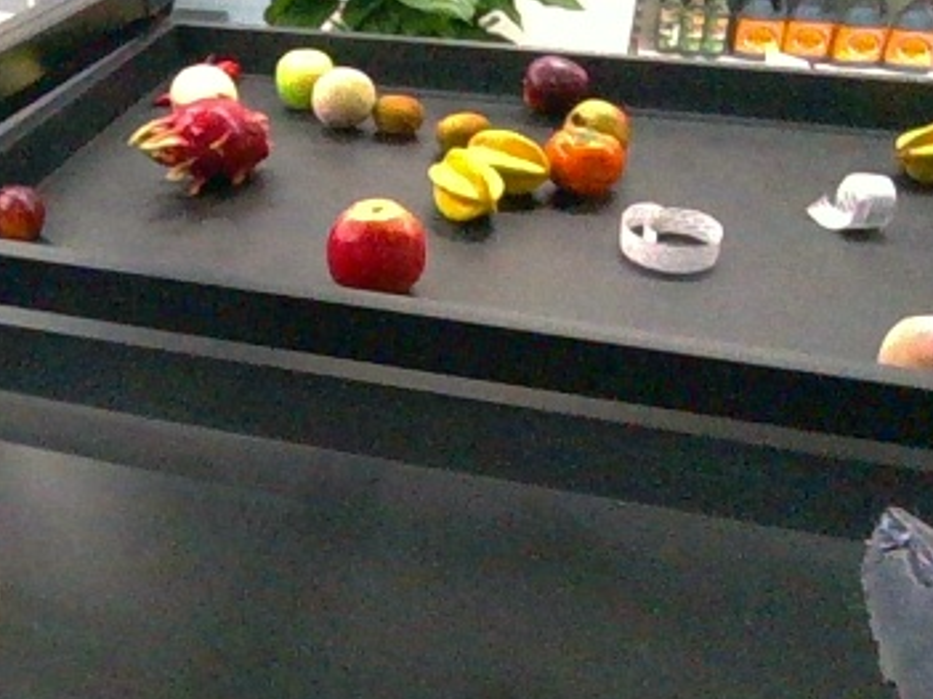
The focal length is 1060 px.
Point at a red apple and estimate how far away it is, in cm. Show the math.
Position in the image: (376, 251)
Edge pixels: (331, 238), (423, 249)
Size in the image = √((423 − 331)² + (249 − 238)²) = 93 px
True size ≈ 8.7 cm
Depth = focal length × true size ÷ size in the image = 1060 × 8.7 ÷ 93 = 99.2 cm
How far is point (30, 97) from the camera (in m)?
1.292
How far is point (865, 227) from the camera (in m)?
1.108
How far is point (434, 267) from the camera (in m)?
1.056
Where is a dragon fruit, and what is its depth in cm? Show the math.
Position in the image: (208, 139)
Edge pixels: (150, 156), (267, 132)
Size in the image = √((267 − 150)² + (156 − 132)²) = 119 px
True size ≈ 14.2 cm
Depth = focal length × true size ÷ size in the image = 1060 × 14.2 ÷ 119 = 126.5 cm
